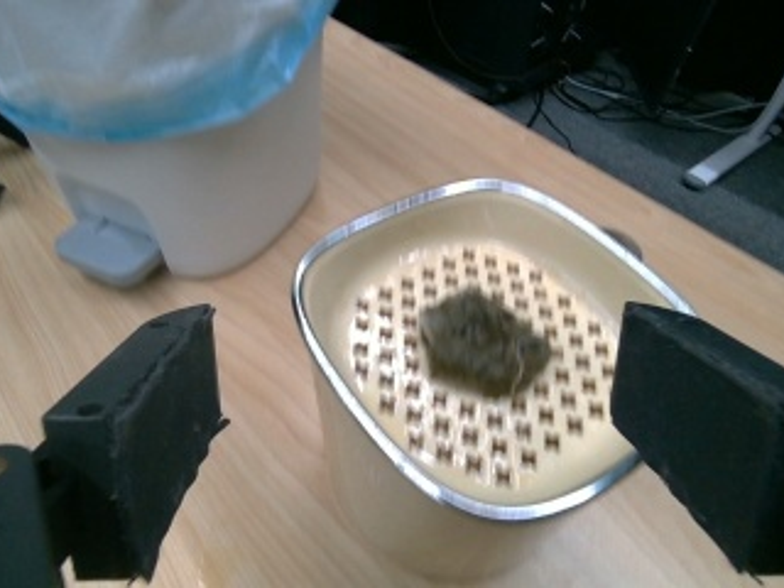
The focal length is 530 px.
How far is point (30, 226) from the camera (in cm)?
40.7
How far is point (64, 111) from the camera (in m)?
0.266
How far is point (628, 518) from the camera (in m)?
0.285
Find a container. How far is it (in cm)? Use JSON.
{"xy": [461, 466], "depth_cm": 18.9}
